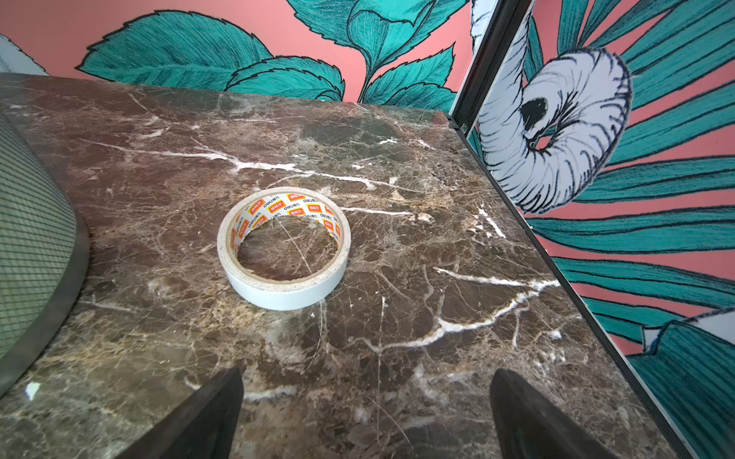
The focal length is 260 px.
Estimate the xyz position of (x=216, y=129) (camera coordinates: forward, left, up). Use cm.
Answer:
(28.4, 16.4, 11.1)

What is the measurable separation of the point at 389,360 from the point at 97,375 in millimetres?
162

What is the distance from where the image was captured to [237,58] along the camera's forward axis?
34.8cm

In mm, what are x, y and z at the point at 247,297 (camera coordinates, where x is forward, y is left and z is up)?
(169, 77, -37)

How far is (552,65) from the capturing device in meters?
0.310

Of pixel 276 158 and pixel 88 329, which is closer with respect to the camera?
pixel 88 329

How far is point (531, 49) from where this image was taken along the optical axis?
339mm

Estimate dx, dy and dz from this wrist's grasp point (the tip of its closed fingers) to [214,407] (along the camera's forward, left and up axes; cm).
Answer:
(-1.5, 4.5, 0.1)

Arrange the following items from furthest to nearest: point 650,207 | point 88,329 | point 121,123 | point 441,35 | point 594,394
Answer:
1. point 441,35
2. point 121,123
3. point 650,207
4. point 594,394
5. point 88,329

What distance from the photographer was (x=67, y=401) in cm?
12.9

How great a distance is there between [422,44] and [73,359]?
0.470m

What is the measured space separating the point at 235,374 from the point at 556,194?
1.195ft

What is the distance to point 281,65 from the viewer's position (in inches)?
14.27

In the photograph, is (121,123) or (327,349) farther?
(121,123)

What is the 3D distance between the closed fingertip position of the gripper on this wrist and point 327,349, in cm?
7.5

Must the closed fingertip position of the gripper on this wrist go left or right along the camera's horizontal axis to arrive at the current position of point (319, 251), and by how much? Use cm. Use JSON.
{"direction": "left", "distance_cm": 3.5}

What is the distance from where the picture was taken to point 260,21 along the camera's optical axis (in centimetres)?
32.6

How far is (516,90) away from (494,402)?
408mm

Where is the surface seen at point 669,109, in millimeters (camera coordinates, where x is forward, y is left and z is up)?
(214, -253, 100)

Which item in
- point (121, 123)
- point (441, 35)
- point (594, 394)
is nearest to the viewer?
point (594, 394)

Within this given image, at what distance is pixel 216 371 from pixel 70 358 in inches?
3.01

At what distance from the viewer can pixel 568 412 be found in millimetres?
164

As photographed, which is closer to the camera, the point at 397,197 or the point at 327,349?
the point at 327,349

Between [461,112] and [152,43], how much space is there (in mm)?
448

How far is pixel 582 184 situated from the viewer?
281mm

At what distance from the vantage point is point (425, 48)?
0.380m

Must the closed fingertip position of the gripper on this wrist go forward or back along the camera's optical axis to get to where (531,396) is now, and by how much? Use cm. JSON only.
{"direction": "back", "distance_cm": 2.2}
